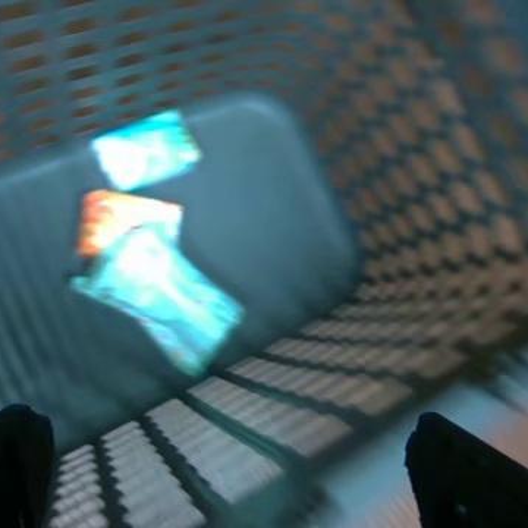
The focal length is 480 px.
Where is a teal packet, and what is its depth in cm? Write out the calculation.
Position in the image: (144, 279)
Edge pixels: (107, 249), (225, 339)
Apparent size = sqrt((225 - 107)^2 + (339 - 249)^2) = 148 px
Actual size: about 11.8 cm
Depth = focal length * actual size / apparent size = 480 * 11.8 / 148 = 38.3 cm
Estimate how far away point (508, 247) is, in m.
0.311
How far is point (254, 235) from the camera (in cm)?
44.2
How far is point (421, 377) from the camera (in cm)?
21.7
